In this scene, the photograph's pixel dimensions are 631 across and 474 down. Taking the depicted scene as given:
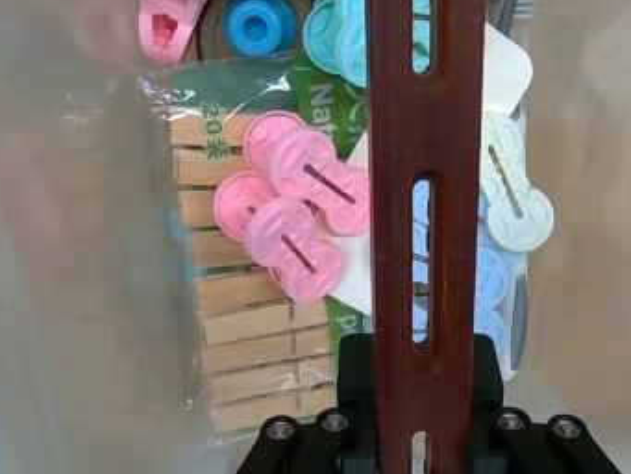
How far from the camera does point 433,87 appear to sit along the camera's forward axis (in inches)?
5.29

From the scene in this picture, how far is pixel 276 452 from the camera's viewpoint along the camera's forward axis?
0.148 m

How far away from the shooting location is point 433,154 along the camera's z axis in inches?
5.44

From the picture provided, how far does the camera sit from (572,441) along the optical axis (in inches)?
5.77
